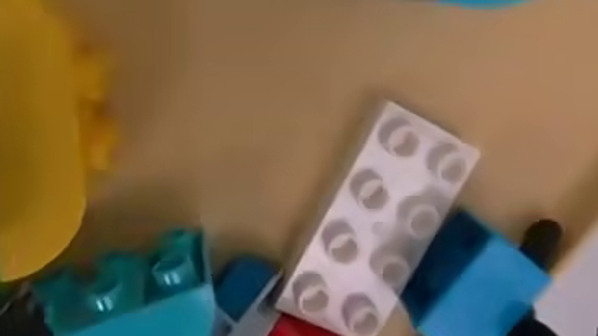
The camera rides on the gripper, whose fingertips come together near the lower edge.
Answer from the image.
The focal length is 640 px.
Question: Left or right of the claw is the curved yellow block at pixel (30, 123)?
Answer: Left.

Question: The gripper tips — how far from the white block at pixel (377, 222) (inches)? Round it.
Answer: About 3 inches.

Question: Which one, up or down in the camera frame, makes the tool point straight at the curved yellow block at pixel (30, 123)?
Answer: Up.

